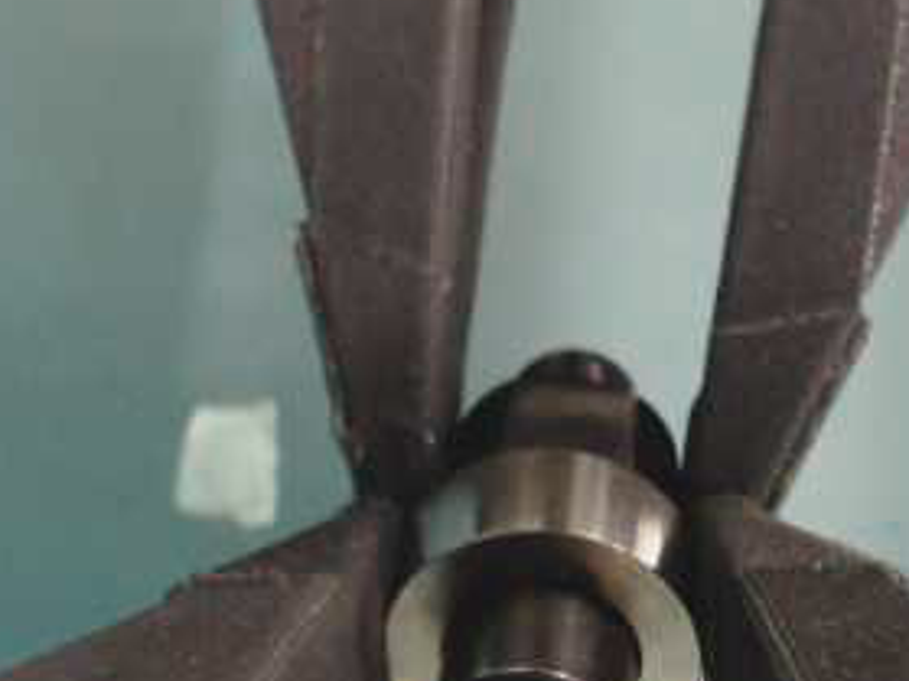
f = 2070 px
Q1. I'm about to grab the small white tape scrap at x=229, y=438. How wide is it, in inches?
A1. Approximately 0.4 inches

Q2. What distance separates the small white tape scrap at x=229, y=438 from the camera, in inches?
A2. Approximately 9.6 inches

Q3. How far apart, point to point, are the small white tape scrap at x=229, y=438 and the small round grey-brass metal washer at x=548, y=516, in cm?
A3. Approximately 9.7 centimetres

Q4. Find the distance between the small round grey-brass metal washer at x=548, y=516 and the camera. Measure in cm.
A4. Approximately 15.6 centimetres

